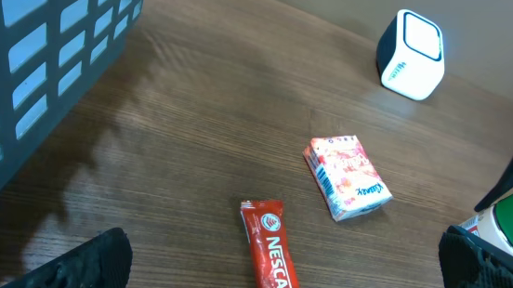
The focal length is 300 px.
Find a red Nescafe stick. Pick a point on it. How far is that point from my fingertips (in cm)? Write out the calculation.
Where the fingertips would meet: pixel (283, 243), depth ≈ 9.5 cm
Red Nescafe stick: pixel (272, 265), depth ≈ 19.7 cm
Forward = object depth - fingertip depth = 19.7 - 9.5 = 10.2 cm
Right of the fingertips ≈ -0.8 cm
Down from the fingertips ≈ 5.0 cm
Straight-line distance = √(forward² + right² + down²) = √(10.2² + (-0.8)² + 5.0²) = 11.4 cm
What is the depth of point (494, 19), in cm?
56.7
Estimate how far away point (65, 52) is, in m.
0.161
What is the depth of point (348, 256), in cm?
24.1
